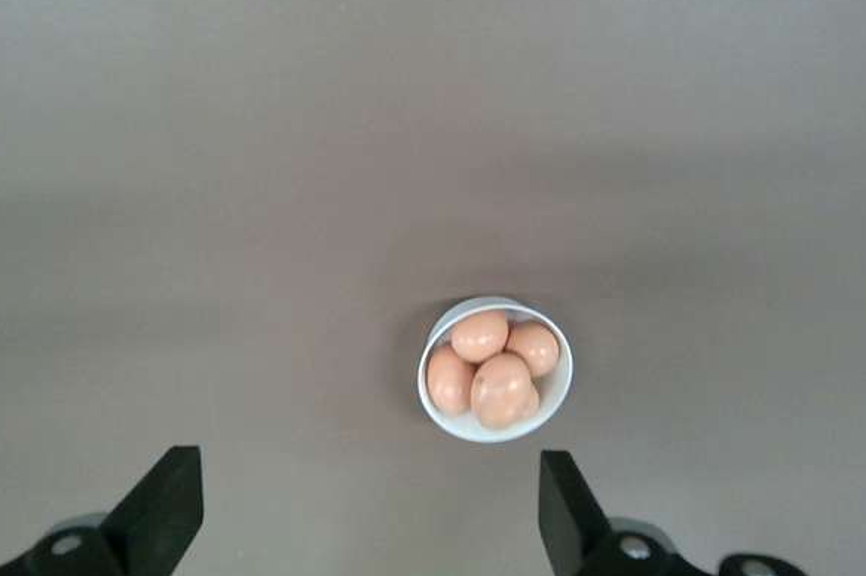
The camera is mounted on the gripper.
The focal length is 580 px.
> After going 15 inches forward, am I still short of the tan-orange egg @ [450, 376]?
No
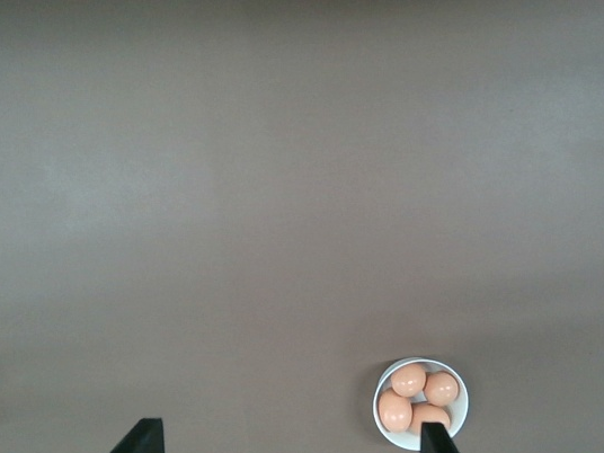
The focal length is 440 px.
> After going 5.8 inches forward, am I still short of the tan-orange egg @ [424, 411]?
Yes
